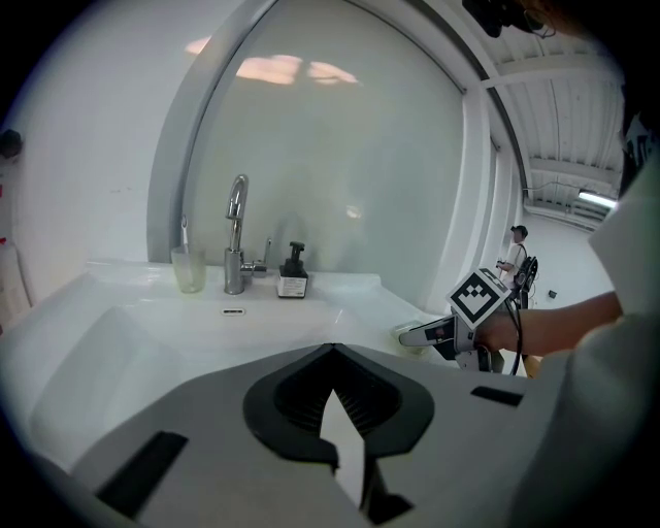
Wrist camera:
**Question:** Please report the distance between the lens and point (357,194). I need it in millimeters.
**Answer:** 618 millimeters.

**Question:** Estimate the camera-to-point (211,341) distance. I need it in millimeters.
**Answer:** 287 millimeters.

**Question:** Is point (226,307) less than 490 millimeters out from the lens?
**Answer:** Yep.

